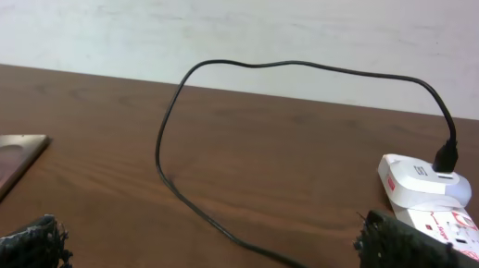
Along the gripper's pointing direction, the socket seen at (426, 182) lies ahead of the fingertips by 174 mm.
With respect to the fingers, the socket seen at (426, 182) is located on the right.
